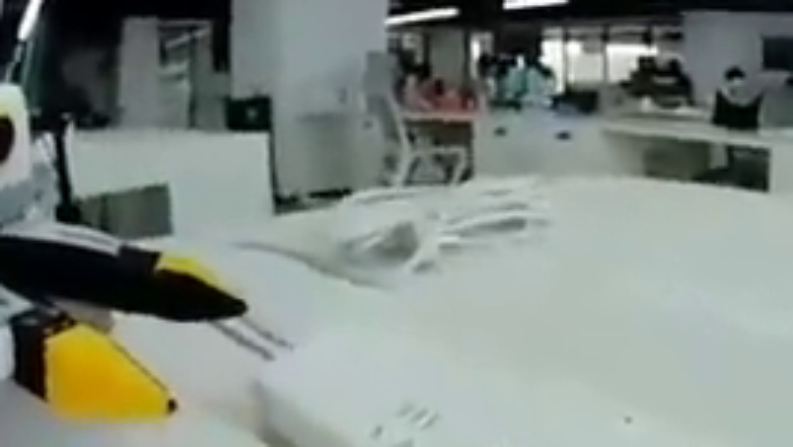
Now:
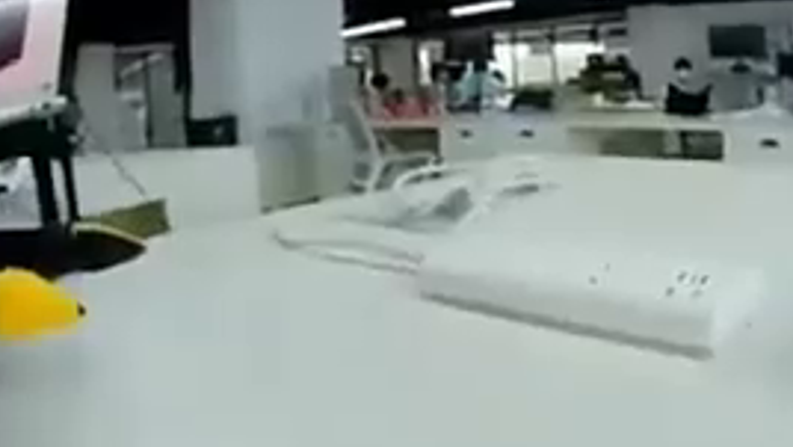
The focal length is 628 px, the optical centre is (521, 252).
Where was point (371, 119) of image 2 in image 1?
[405, 111]
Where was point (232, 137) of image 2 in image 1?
[266, 120]
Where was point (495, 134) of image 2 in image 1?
[531, 134]
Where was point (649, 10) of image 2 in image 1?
[705, 15]
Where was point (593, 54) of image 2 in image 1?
[645, 57]
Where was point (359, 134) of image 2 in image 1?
[390, 126]
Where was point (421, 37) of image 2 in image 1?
[473, 27]
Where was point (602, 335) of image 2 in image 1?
out of view
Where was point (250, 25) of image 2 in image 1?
[289, 6]
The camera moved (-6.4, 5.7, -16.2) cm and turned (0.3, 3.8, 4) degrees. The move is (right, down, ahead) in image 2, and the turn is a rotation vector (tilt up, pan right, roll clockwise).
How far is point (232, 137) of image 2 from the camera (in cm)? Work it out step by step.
Match in image 1: (266, 120)
Lens distortion: too large to triangulate
Estimated depth ≈ 448.2 cm
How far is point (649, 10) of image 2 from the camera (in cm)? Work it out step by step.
Match in image 1: (705, 15)
Lens distortion: too large to triangulate
Estimated depth ≈ 530.0 cm
